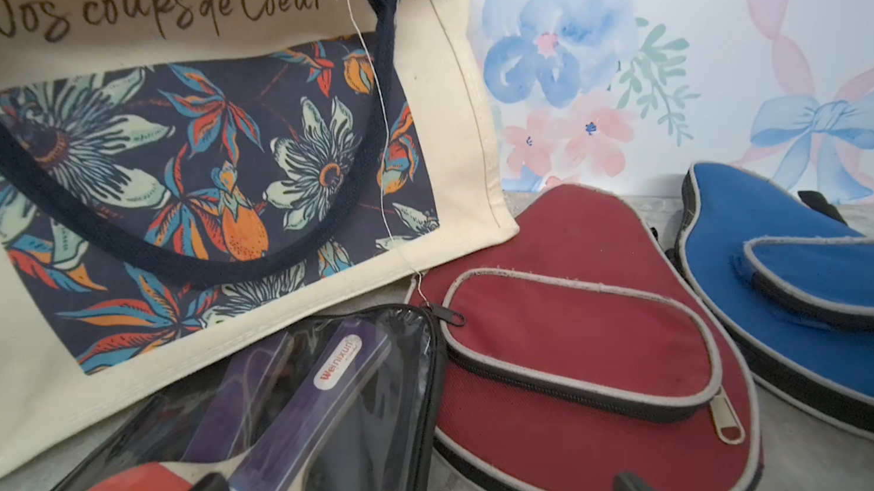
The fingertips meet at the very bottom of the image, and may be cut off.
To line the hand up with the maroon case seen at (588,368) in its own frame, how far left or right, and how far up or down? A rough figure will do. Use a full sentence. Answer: The sideways and vertical offset from the gripper's axis to the maroon case seen at (588,368) is 8 centimeters right and 4 centimeters down.
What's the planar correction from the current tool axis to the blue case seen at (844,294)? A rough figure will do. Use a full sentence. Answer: Aligning the claw with the blue case seen at (844,294) in the gripper's frame takes 25 centimeters right and 3 centimeters down.
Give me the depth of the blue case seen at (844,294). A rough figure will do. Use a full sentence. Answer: The picture puts the blue case seen at (844,294) at a depth of 23 centimeters.
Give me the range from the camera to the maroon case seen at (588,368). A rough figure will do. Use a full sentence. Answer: The range from the camera to the maroon case seen at (588,368) is 20 centimeters.
